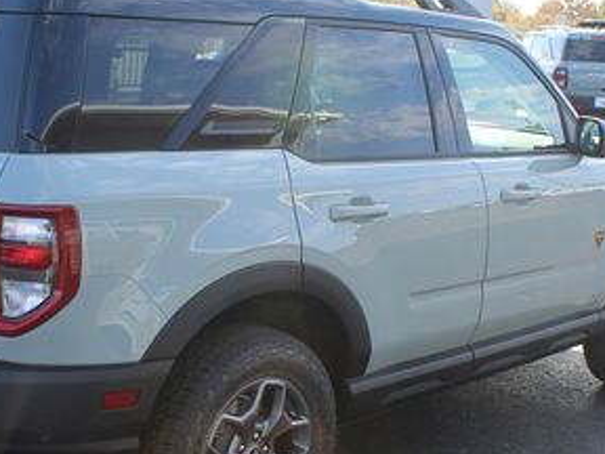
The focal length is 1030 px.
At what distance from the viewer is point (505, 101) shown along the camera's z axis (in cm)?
428

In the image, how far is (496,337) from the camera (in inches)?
164

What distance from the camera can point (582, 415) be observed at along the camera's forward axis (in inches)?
190

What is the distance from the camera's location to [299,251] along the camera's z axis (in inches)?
127

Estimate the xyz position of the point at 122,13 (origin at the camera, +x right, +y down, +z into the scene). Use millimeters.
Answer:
(-518, -614, 2970)

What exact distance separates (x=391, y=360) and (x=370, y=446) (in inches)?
31.5

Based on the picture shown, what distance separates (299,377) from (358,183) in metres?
0.68

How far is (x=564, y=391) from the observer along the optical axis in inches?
202

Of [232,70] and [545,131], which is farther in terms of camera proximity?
[545,131]

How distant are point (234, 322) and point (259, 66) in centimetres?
82

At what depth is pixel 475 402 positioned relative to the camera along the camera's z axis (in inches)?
195

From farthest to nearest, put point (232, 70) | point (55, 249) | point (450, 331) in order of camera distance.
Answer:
1. point (450, 331)
2. point (232, 70)
3. point (55, 249)

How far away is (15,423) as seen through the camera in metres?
2.75

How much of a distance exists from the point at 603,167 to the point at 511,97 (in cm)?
62

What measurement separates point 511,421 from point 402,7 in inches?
78.1

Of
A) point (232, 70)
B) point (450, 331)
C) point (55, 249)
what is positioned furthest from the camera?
point (450, 331)

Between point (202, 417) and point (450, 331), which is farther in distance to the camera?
point (450, 331)

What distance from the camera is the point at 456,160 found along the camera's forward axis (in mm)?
3881

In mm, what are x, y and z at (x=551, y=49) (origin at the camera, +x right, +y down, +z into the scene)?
(4353, -3104, 18117)

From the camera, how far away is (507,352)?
4.17m

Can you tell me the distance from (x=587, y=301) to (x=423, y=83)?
56.4 inches

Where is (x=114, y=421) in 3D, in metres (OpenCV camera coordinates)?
(-0.52, 0.54, 2.85)
